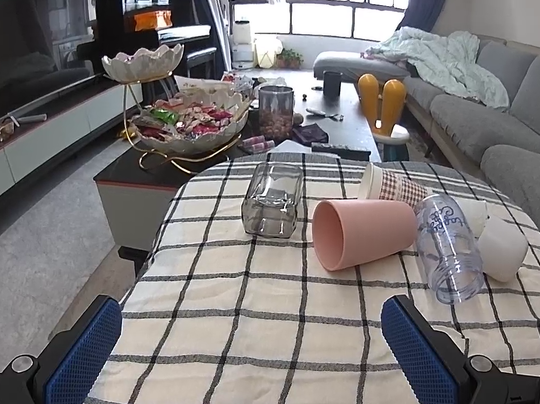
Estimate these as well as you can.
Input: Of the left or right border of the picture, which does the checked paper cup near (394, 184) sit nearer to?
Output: right
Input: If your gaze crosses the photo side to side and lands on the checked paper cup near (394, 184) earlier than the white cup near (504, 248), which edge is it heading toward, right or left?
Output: right
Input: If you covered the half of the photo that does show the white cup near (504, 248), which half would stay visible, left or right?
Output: left
